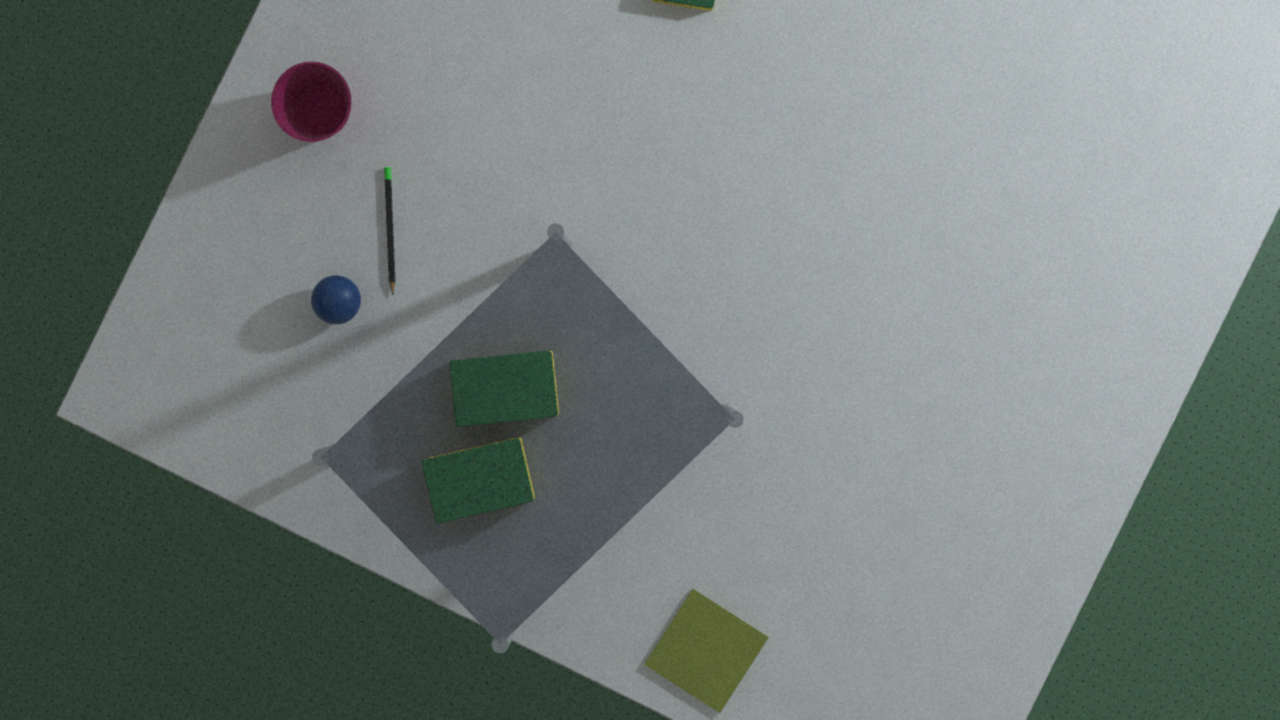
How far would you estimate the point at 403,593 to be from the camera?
349.1 centimetres

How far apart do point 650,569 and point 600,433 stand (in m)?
0.339

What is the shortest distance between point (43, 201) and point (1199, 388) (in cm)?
178.1

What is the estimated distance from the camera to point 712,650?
2642 mm

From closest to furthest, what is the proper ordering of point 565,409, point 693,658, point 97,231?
point 565,409 → point 693,658 → point 97,231

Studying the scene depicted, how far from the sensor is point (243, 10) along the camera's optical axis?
3487 mm

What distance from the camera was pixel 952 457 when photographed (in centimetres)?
264.7

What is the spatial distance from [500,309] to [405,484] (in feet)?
0.671

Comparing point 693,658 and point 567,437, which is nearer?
point 567,437

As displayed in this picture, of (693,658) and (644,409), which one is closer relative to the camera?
(644,409)

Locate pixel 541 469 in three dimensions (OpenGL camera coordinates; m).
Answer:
(-0.101, -0.113, -2.357)

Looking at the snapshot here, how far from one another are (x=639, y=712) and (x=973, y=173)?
1.196m

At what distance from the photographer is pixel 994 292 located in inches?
104.19

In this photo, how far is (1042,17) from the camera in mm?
2645

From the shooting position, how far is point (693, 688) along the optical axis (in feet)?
8.667

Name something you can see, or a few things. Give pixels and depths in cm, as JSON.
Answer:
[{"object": "cup", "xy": [311, 101], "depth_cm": 264.1}]

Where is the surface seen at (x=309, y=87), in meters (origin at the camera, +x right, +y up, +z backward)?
(-0.380, 0.314, -2.639)

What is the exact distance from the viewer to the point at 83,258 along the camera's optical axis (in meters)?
3.489
